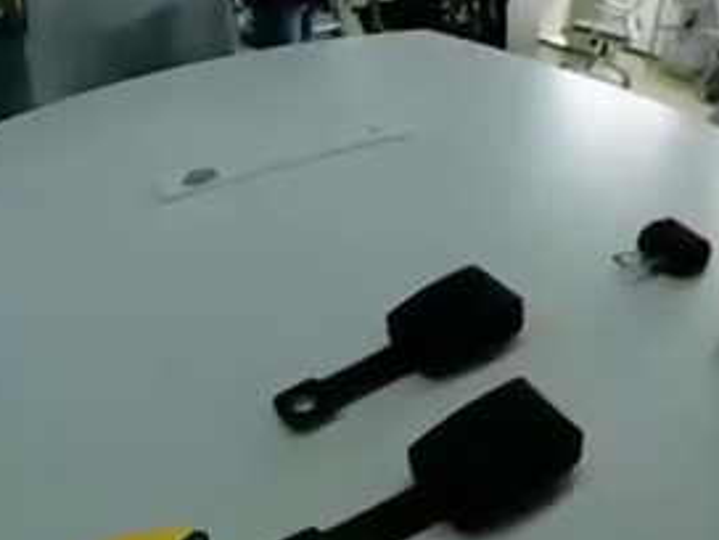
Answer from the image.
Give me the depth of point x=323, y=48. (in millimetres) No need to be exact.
1045 millimetres

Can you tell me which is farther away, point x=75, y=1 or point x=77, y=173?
point x=75, y=1

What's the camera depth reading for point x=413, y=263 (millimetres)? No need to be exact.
416 millimetres

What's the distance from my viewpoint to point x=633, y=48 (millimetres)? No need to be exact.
4661 millimetres

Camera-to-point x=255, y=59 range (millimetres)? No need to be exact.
1004 millimetres

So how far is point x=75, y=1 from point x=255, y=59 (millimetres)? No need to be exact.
416 millimetres

